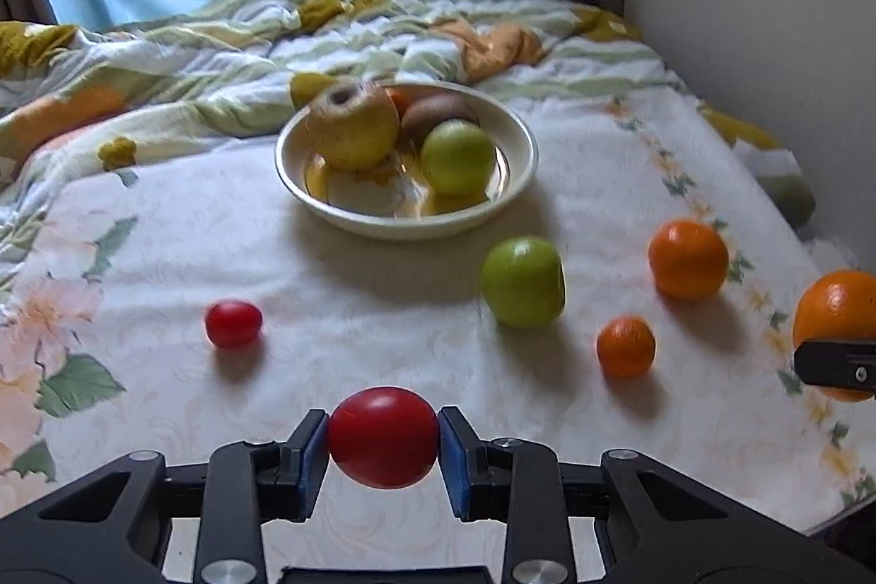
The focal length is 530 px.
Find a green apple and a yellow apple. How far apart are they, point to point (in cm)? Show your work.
Green apple: at (457, 157), depth ~ 35.0 cm
Yellow apple: at (353, 131), depth ~ 36.2 cm
Offset across the image ~ 7.5 cm
Depth offset = 36.2 - 35.0 = 1.2 cm
Total distance = sqrt(offset across the image**2 + depth offset**2) = sqrt(7.5**2 + 1.2**2) = 7.6 cm
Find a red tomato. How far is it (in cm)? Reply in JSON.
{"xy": [382, 436], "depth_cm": 13.4}
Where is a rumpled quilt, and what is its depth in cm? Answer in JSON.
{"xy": [102, 92], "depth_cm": 81.5}
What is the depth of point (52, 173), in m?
0.708
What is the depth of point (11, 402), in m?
0.285
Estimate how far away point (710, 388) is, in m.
0.275
